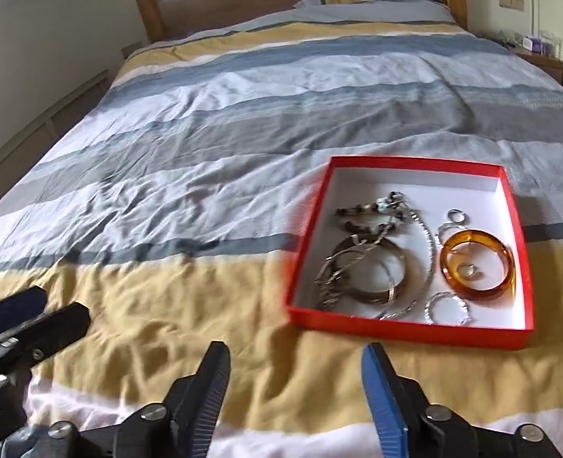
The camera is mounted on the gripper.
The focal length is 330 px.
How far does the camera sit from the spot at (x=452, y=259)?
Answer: 28.3 cm
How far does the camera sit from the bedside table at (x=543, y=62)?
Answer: 113.1 cm
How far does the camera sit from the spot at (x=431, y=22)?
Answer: 115.5 cm
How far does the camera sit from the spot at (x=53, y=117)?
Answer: 150.6 cm
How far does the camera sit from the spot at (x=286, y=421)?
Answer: 20.7 cm
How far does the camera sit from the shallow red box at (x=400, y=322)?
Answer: 22.1 cm
